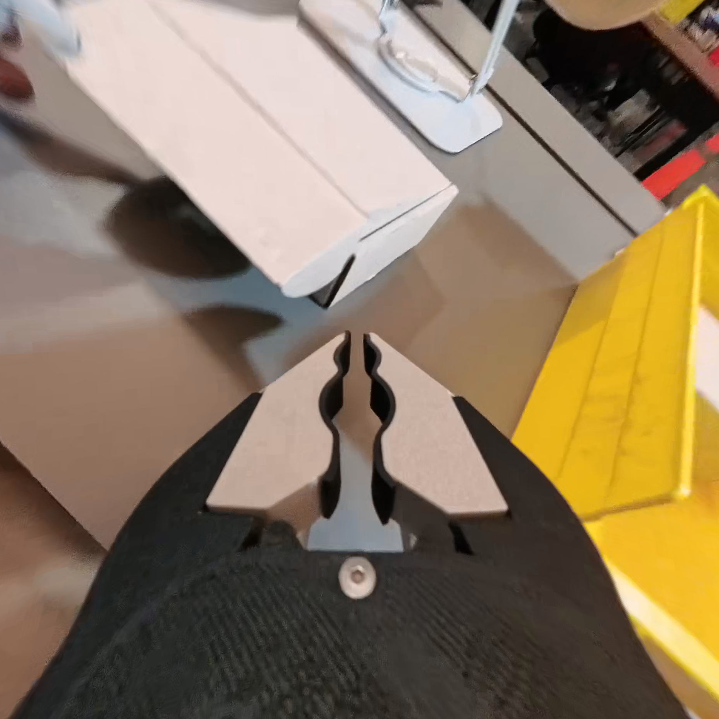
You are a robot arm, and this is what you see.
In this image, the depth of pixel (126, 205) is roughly 17.5 cm.
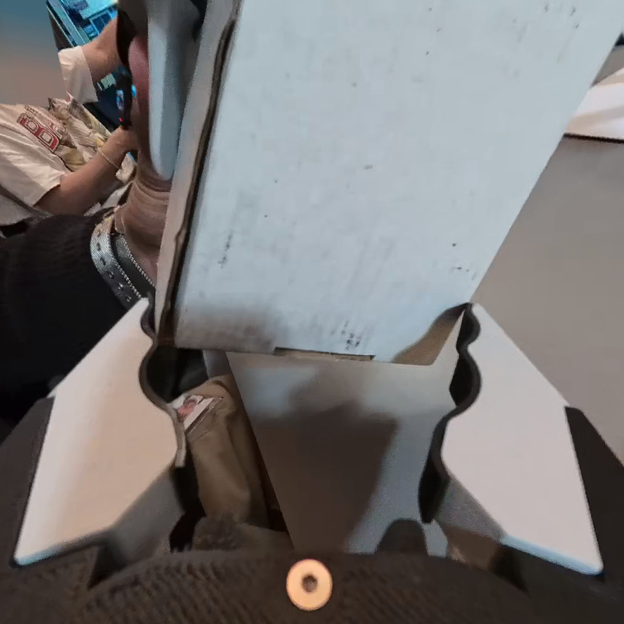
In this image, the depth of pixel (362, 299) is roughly 12.6 cm.
